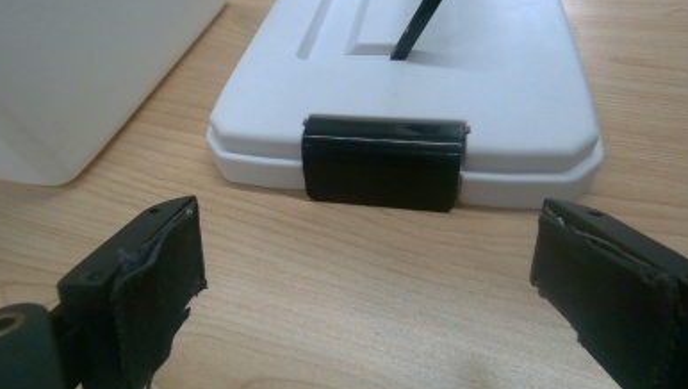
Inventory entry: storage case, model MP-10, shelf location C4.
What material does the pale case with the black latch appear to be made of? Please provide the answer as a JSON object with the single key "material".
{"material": "plastic"}

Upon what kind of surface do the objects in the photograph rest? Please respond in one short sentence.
The objects rest on a light surface with a wood-grain pattern.

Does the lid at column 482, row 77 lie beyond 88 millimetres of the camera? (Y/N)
Y

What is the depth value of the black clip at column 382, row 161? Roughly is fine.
164 millimetres

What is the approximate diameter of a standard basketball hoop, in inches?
Approximately 18 inches

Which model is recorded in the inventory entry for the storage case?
Model MP-10

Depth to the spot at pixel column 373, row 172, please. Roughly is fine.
168 millimetres

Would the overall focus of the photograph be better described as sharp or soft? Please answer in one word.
Soft

